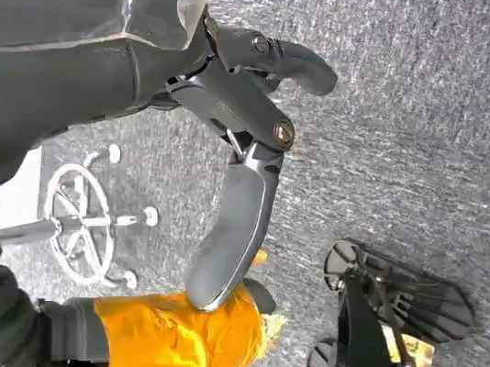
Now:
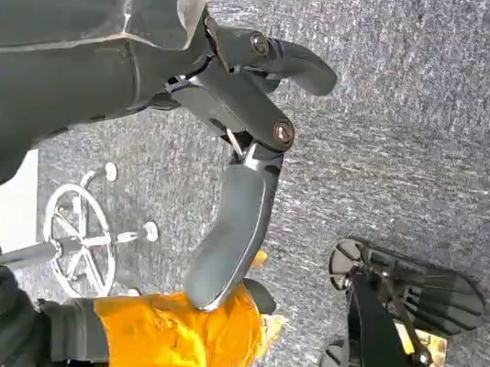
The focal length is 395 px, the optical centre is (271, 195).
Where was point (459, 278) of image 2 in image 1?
[451, 288]
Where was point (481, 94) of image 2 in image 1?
[489, 108]
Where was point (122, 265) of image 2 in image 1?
[120, 247]
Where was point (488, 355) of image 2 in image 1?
[473, 365]
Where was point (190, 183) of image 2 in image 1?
[192, 172]
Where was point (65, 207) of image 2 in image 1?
[67, 185]
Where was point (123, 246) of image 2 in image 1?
[122, 229]
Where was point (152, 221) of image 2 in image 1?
[153, 206]
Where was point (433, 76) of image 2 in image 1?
[443, 86]
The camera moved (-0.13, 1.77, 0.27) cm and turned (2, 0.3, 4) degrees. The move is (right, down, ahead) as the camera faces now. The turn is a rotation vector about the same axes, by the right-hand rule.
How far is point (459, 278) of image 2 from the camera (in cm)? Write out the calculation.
Same point in image 1: (451, 288)
Lens distortion: small
With the camera's turn undone = (451, 288) rotated by (-2, -0.3, -4) degrees = (457, 290)
Disparity in y = 290 - 278 = 12 px
Pixels from centre = 290 - 195 = 95 px
Depth = (focal length · move down - pixels from centre · move ahead) / disparity = (395 · 1.77 - 95 · 0.27) / 12 = (699.15 - 25.65) / 12 = 673.5 / 12 = 56.1 cm
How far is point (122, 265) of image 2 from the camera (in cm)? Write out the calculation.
Same point in image 1: (120, 247)
Lens distortion: small
With the camera's turn undone = (120, 247) rotated by (-2, -0.3, -4) degrees = (121, 272)
Disparity in y = 272 - 265 = 7 px, too small to triangulate
Estimated depth ≈ 100.6 cm
